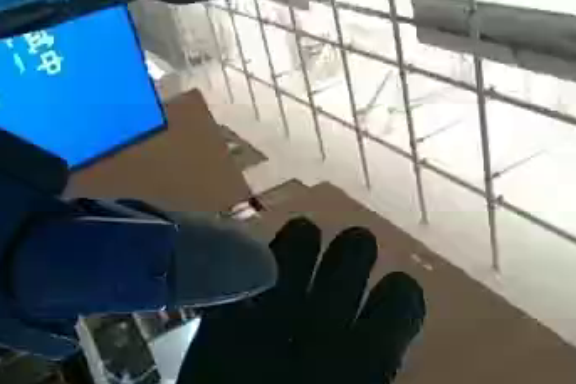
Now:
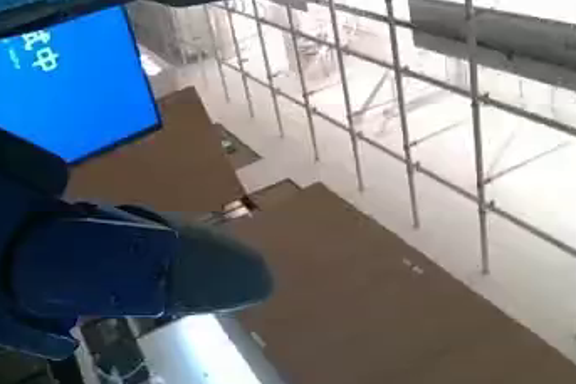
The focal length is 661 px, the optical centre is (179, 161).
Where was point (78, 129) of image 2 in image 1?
[83, 132]
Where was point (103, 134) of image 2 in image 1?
[108, 137]
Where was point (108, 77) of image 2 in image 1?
[112, 80]
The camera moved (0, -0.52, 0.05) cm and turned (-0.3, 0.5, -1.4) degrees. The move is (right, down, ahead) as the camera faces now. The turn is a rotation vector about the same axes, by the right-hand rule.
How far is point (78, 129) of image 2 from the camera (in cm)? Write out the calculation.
Match in image 1: (83, 132)
Lens distortion: small
With the camera's turn undone = (83, 132) rotated by (0.3, -0.5, 1.4) degrees = (78, 126)
Parallax in y = 126 - 129 = -3 px, too small to triangulate
Depth by eye ~ 125.8 cm
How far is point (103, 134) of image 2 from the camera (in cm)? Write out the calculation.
Match in image 1: (108, 137)
Lens distortion: small
With the camera's turn undone = (108, 137) rotated by (0.3, -0.5, 1.4) degrees = (103, 132)
Parallax in y = 132 - 134 = -2 px, too small to triangulate
Depth by eye ~ 128.2 cm
